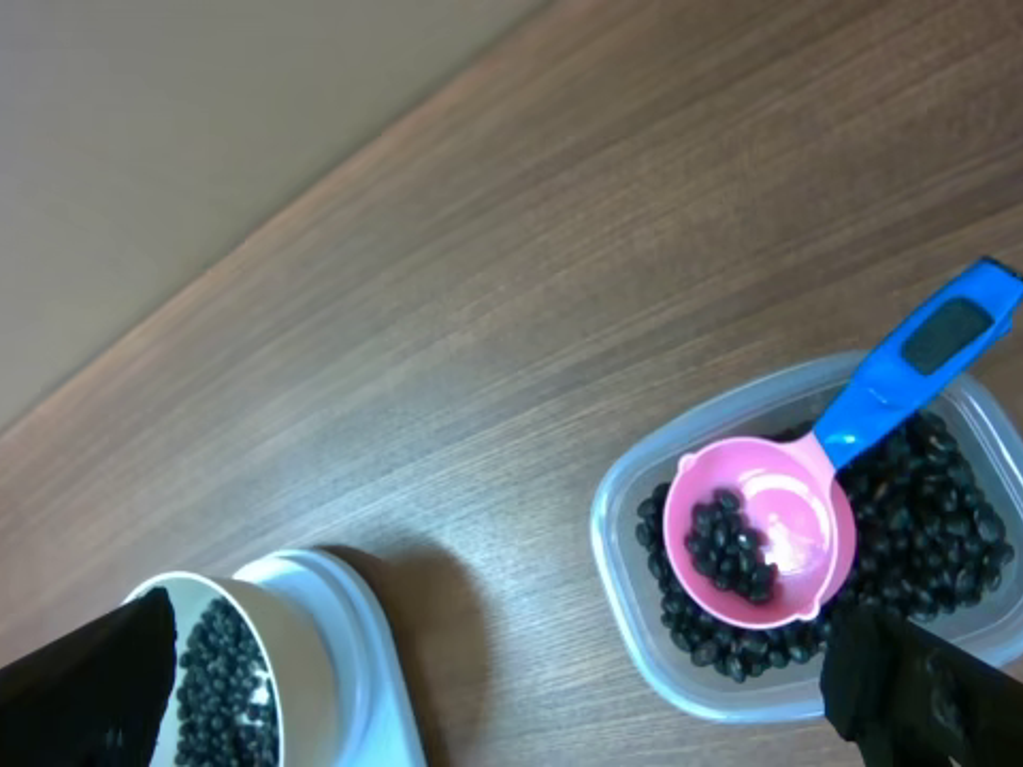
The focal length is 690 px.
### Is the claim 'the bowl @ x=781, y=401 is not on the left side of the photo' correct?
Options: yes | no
yes

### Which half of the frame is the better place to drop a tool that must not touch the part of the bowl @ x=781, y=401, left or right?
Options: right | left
left

